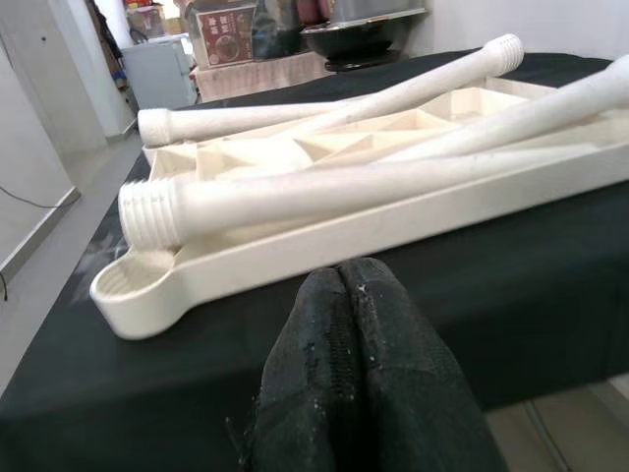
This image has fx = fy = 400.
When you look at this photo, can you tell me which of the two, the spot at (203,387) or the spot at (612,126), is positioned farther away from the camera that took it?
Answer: spot at (612,126)
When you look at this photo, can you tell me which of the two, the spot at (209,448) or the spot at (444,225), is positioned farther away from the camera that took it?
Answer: spot at (444,225)
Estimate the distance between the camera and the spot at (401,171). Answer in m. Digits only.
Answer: 0.296
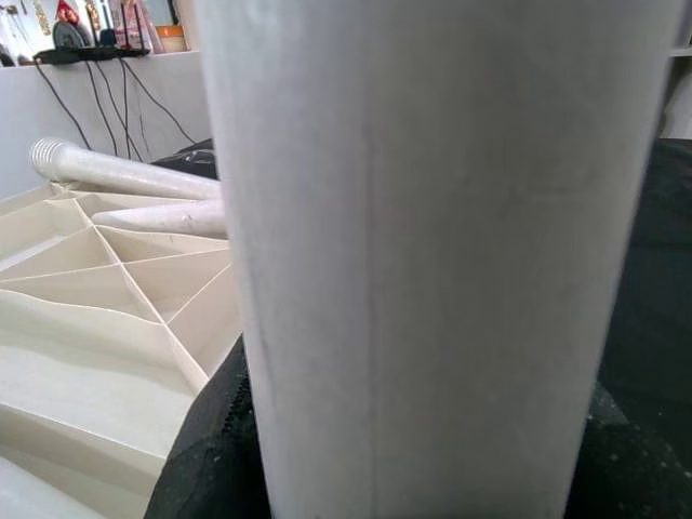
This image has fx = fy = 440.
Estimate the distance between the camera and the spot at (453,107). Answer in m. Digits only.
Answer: 0.046
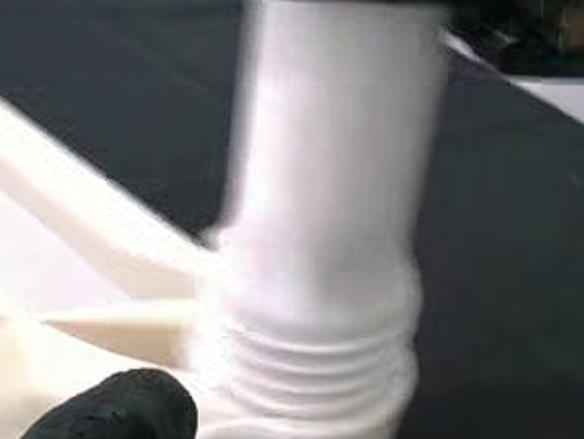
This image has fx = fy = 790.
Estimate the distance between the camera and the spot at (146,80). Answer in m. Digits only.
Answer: 0.381
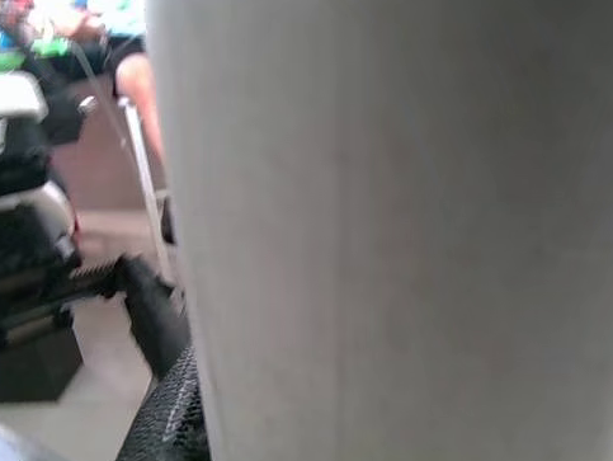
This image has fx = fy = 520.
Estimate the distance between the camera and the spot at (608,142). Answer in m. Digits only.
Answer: 0.047
